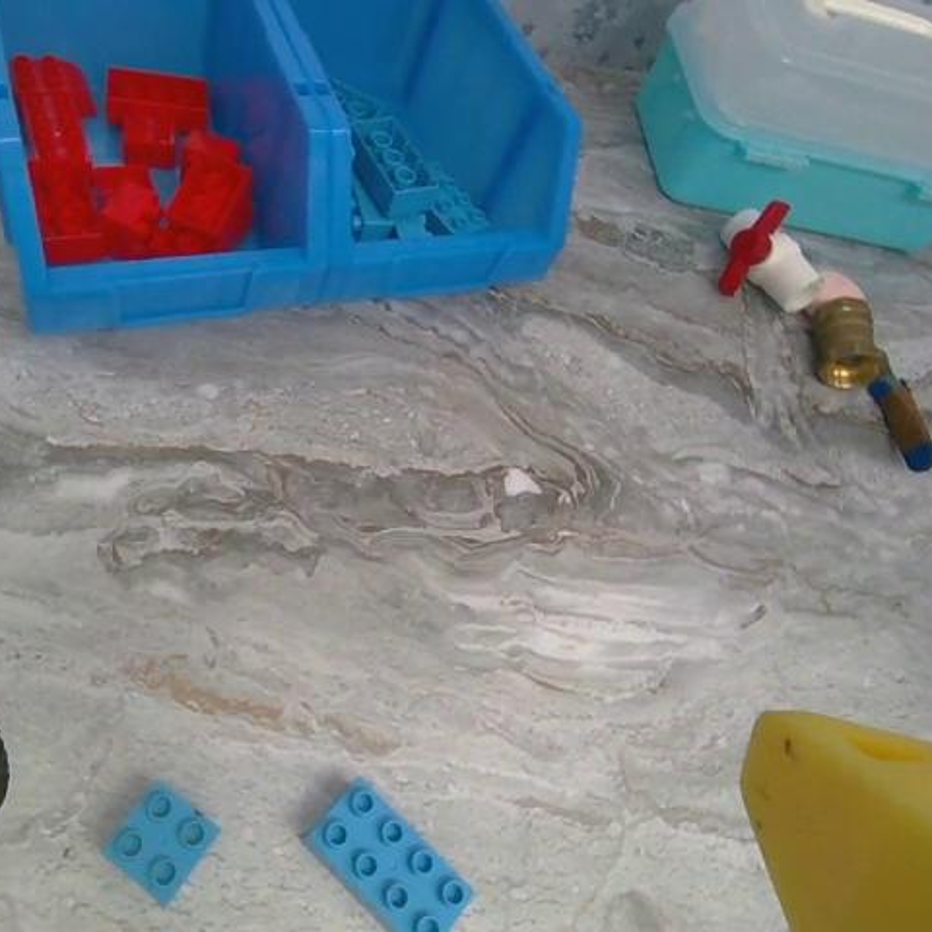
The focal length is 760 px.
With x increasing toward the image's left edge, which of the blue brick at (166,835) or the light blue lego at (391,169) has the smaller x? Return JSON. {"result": "the light blue lego"}
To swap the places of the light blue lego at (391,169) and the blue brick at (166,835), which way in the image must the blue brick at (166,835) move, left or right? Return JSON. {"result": "right"}
